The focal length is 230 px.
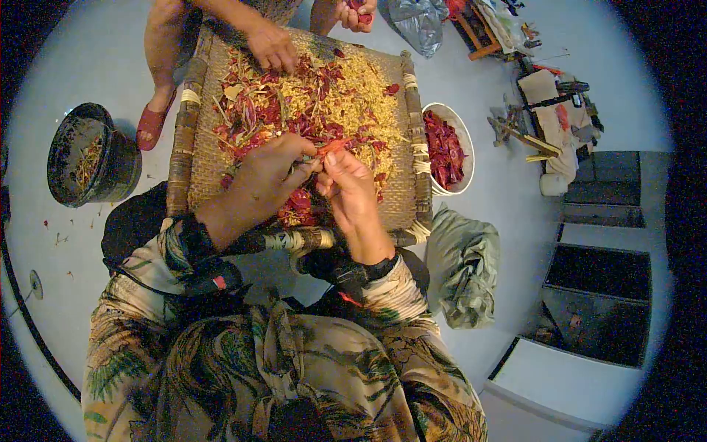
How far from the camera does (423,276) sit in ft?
1.394

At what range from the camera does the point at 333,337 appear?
244mm

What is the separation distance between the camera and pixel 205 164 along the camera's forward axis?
358 mm

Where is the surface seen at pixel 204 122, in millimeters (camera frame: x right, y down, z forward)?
(-253, -182, 346)

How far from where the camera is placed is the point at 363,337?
0.821 feet

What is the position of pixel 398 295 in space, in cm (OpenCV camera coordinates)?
(9.4, 12.0, 33.4)

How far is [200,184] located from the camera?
34.7cm

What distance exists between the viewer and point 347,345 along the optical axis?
0.233 metres

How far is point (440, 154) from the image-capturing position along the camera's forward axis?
2.000ft

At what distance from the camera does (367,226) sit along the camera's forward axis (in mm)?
313

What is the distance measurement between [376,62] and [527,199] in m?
2.167

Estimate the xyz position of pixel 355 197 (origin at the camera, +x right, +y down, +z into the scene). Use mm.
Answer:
(22, -28, 295)

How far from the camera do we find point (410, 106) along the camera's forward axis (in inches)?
21.09
